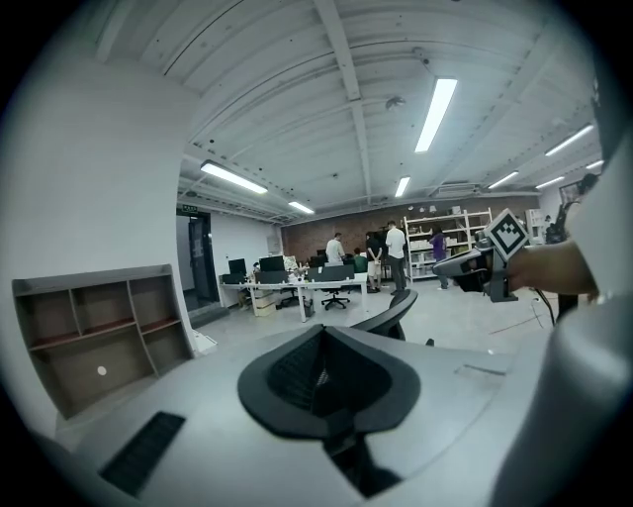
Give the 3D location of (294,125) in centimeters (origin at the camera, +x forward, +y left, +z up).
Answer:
(137.3, 27.8, 143.8)

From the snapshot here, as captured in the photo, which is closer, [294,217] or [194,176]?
[194,176]

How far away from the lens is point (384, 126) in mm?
1679

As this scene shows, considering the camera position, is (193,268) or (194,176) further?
(193,268)

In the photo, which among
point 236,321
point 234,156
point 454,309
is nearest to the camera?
point 234,156

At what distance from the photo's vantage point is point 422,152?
7.449 feet

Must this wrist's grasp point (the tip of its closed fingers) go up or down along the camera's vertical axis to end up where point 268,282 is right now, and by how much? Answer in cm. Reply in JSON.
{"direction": "down", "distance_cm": 55.7}

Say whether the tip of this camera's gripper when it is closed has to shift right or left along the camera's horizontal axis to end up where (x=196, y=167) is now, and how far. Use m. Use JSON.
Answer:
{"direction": "left", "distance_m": 2.058}

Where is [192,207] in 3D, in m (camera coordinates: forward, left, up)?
(2.684, 2.824, 1.019)

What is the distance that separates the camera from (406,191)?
424.5cm

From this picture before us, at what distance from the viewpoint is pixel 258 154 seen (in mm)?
2106

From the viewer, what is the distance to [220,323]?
2.817m

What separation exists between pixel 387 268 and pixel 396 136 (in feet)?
13.067

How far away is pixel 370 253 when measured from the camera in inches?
159.21

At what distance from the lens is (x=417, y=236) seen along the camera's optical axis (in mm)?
4333

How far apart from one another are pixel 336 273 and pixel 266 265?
1.513 m

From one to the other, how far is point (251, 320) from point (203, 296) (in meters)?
2.017

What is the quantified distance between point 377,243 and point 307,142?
312.2 cm

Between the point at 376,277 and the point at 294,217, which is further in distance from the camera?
the point at 294,217

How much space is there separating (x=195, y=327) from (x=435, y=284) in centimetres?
605.6

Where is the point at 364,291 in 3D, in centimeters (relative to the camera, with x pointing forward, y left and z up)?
(234.6, -74.2, -63.1)

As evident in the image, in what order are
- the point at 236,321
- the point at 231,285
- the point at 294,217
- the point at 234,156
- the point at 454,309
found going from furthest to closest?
the point at 294,217
the point at 231,285
the point at 236,321
the point at 454,309
the point at 234,156

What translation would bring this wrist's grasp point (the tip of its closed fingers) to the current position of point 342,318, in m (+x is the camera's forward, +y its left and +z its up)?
(2.573, -0.442, -1.185)

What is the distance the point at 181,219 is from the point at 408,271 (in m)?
7.185

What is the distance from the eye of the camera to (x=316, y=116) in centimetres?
128.4

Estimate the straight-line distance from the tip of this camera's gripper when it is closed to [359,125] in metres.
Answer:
2.176

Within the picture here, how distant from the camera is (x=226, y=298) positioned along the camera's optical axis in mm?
3808
